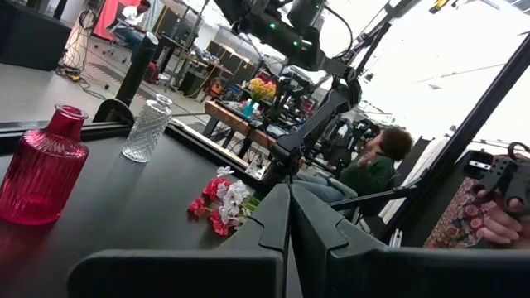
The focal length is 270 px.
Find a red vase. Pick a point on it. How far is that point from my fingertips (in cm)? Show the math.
Where the fingertips would meet: at (291, 198), depth ≈ 11.0 cm
Red vase: at (50, 156), depth ≈ 26.9 cm
Forward = object depth - fingertip depth = 26.9 - 11.0 = 15.9 cm
Right of the fingertips ≈ -22.9 cm
Down from the fingertips ≈ -1.4 cm
Straight-line distance = sqrt(forward^2 + right^2 + down^2) = sqrt(15.9^2 + (-22.9)^2 + (-1.4)^2) = 27.9 cm
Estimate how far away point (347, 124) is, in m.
2.492
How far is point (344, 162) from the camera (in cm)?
241.1
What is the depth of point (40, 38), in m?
3.041
